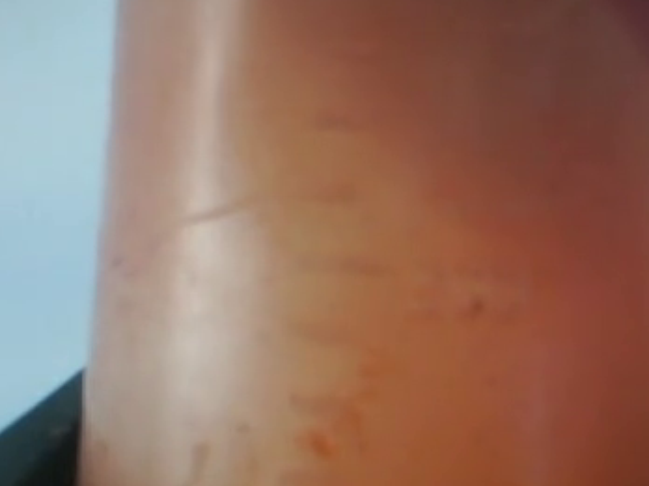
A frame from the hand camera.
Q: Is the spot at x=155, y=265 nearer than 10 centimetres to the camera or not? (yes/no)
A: yes
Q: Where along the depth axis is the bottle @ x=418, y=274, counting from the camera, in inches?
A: That's 3.1 inches.
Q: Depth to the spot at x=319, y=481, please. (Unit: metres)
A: It's roughly 0.079 metres from the lens.
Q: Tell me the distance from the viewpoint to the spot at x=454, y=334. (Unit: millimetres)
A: 78 millimetres.
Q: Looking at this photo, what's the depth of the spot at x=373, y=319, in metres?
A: Close to 0.078 metres.
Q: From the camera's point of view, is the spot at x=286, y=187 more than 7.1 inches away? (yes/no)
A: no
